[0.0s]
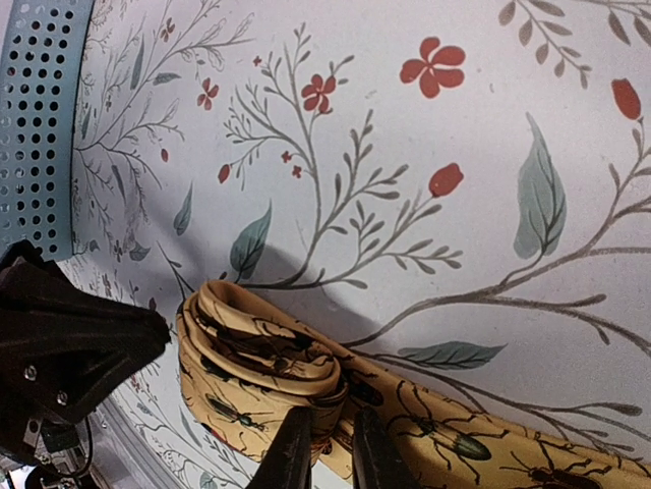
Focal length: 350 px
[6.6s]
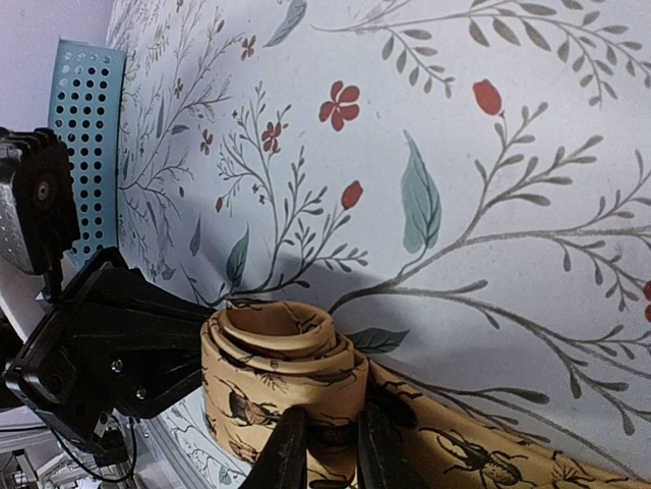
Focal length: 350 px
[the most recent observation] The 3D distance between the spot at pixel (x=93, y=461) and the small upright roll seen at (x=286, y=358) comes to 33.8 in.
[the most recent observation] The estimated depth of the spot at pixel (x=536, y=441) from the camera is 2.7 in.
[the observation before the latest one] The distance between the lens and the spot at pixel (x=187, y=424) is 7.1 in.
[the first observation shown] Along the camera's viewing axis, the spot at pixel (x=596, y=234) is 2.4 in out.
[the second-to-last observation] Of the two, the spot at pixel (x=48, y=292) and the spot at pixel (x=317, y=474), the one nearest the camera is the spot at pixel (x=317, y=474).
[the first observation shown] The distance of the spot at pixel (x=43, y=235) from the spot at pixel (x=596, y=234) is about 14.8 in.
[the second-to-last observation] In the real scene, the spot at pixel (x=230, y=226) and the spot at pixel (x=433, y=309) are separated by 3.2 in, point to point.
